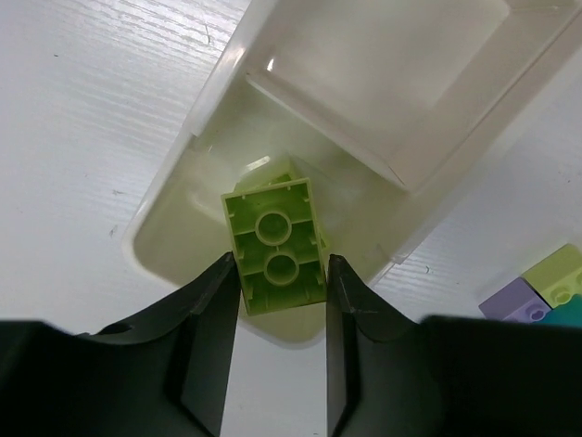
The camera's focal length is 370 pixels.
point (326, 258) vs the pale green brick @ (275, 261) depth delta	2.4 in
depth of point (558, 147)	7.5 in
estimated 3D distance, the pale green brick @ (275, 261) to point (132, 147)	4.2 in
point (132, 147) camera depth	7.5 in
direct distance point (541, 250)–point (476, 312)	2.2 in
point (243, 406) vs point (501, 178) depth delta	3.2 in
depth of point (476, 312)	9.4 in
